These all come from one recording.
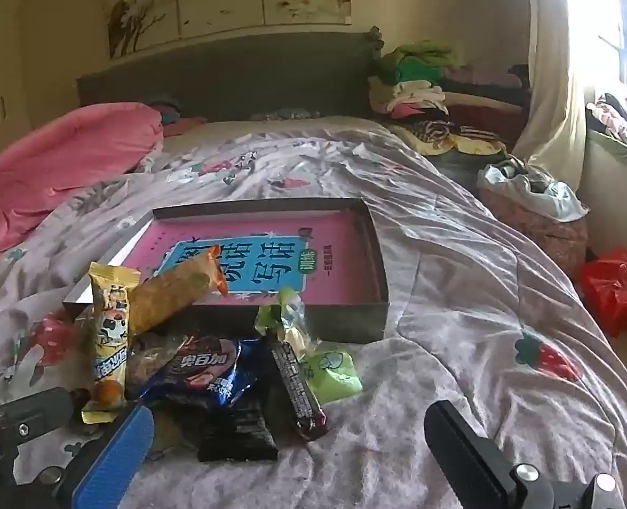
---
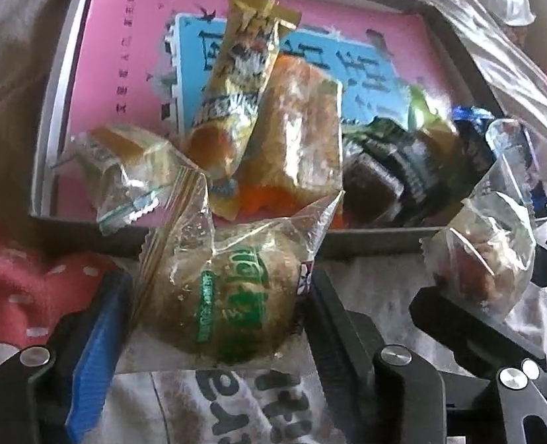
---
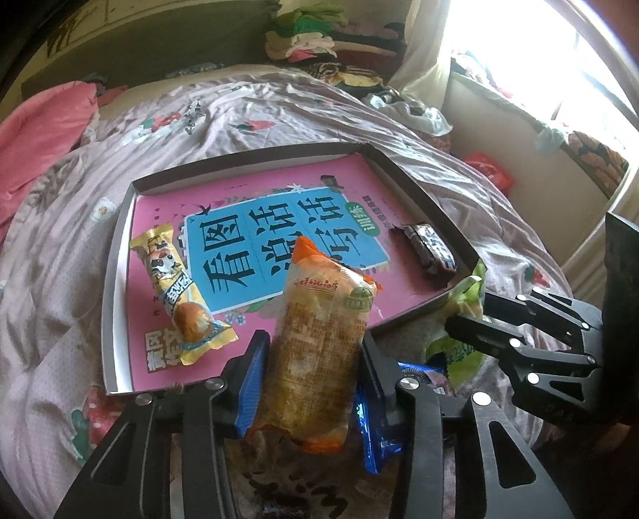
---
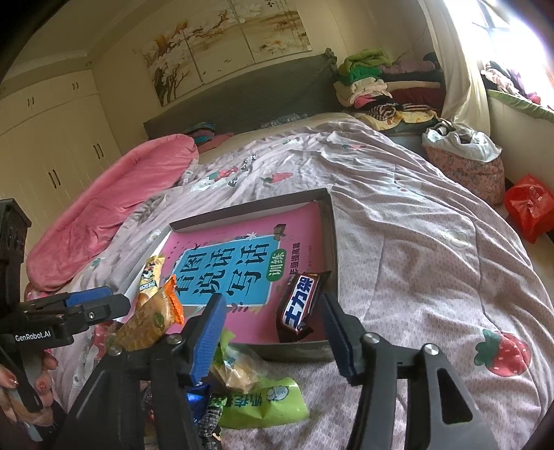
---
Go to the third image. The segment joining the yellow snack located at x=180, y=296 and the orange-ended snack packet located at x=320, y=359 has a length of 9.8 centimeters.
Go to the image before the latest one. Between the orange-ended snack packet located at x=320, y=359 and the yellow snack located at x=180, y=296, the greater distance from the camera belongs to the yellow snack.
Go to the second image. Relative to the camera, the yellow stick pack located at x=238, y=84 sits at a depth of 17.7 centimeters.
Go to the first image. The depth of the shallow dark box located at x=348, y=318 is 24.2 centimeters.
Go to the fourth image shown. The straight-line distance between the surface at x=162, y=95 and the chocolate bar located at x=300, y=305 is 277.2 centimeters.
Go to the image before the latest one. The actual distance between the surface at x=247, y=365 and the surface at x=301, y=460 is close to 8.4 centimeters.
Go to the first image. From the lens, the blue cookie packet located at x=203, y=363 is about 18.3 centimeters away.
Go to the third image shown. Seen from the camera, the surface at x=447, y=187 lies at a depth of 29.7 centimeters.
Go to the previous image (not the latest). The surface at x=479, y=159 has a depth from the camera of 113.0 centimeters.
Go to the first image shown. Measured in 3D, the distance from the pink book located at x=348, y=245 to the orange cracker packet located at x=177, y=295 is 20.6 centimeters.
